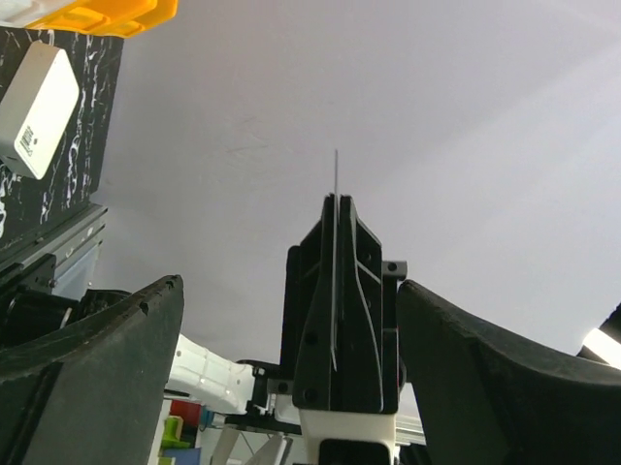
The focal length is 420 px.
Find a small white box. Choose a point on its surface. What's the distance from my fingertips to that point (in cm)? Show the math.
Where the fingertips would meet: pixel (287, 286), depth ~ 14.9 cm
Small white box: pixel (34, 108), depth ~ 33.6 cm
Ahead = object depth - fingertip depth = 33.6 - 14.9 = 18.7 cm
Right of the fingertips ~ -20.8 cm
Down from the fingertips ~ -12.1 cm
Distance = sqrt(ahead**2 + right**2 + down**2) = sqrt(18.7**2 + (-20.8)**2 + (-12.1)**2) = 30.5 cm
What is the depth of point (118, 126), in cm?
63.1
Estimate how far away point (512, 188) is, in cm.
70.8
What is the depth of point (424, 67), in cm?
64.7
